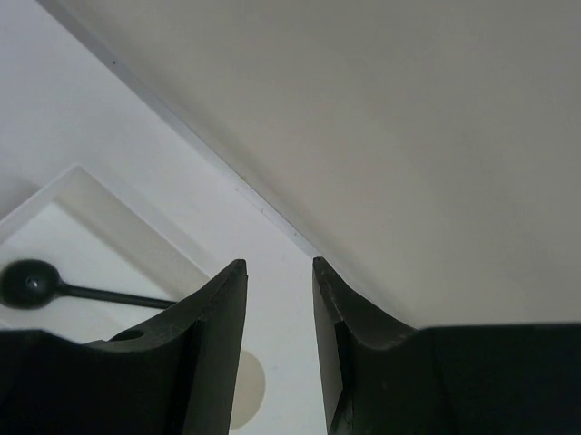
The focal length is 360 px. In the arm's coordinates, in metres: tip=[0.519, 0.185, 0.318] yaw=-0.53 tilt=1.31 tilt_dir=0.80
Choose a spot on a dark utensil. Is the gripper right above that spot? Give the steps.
Dark utensil: at (54, 285)
Spot straight below the gripper: (96, 315)
Gap right in the picture ~ -0.042 m
Gap up in the picture ~ 0.023 m
Picture right, in the arm's axes = (cos(yaw), sin(yaw)) = (cos(-0.53), sin(-0.53)) = (0.863, -0.506)
Picture up, in the arm's axes = (-sin(yaw), cos(yaw)) = (0.506, 0.863)
Move = gap right * picture right + gap up * picture up = -0.042 * (0.863, -0.506) + 0.023 * (0.506, 0.863) = (-0.025, 0.041) m
New position = tip + move = (0.519, 0.185) + (-0.025, 0.041) = (0.494, 0.226) m
Length of the move = sqrt((-0.025)**2 + 0.041**2) = 0.048 m
Lined up (within 0.02 m)? 0.048 >= 0.02, so no
